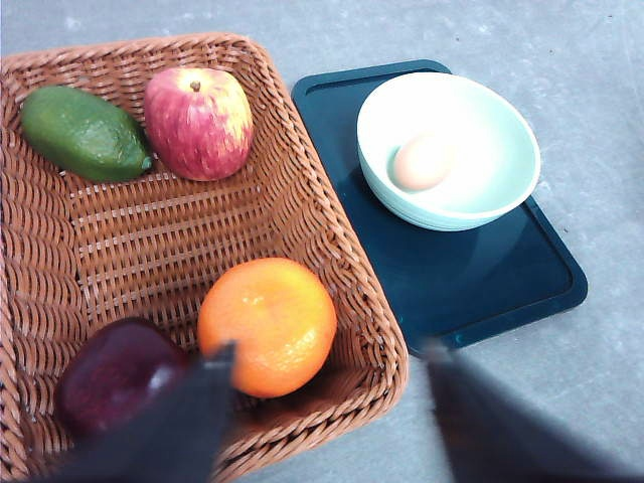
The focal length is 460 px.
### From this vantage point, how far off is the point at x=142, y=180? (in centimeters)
Close to 33.5 centimeters.

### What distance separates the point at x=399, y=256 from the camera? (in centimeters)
34.9 centimeters from the camera.

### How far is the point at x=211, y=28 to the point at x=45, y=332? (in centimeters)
~32.5 centimeters

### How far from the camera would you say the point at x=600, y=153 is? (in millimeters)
Around 441 millimeters.

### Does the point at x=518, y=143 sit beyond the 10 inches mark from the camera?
Yes.

